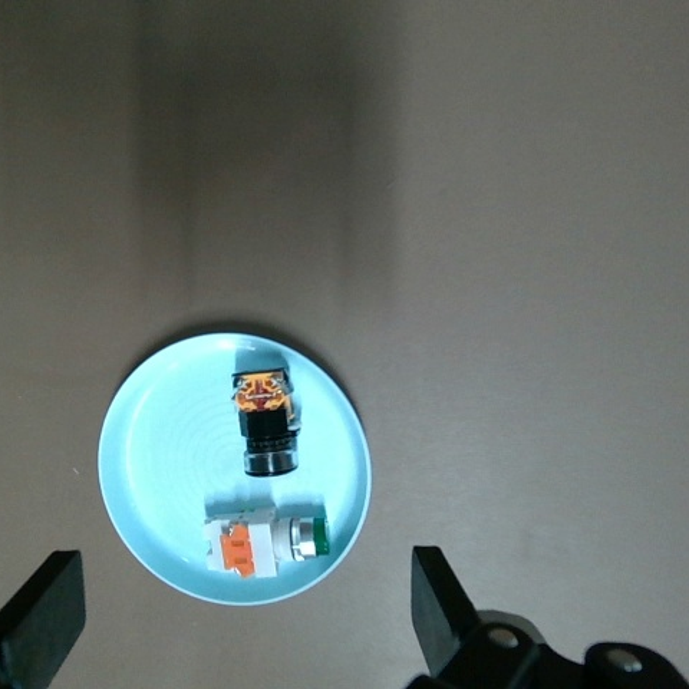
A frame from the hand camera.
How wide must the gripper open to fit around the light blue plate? around 18.5 cm
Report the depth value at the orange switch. around 34.7 cm
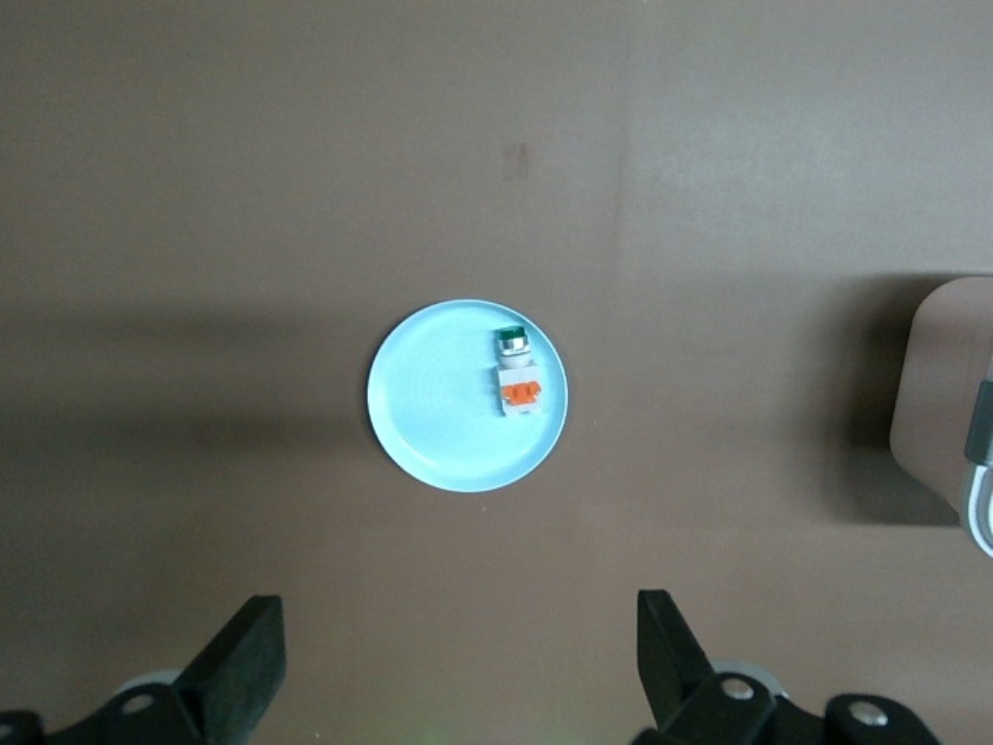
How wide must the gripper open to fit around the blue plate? around 18.6 cm
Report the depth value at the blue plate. around 56.6 cm
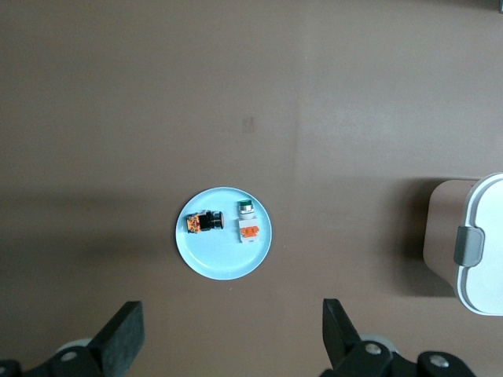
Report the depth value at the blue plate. around 60.5 cm
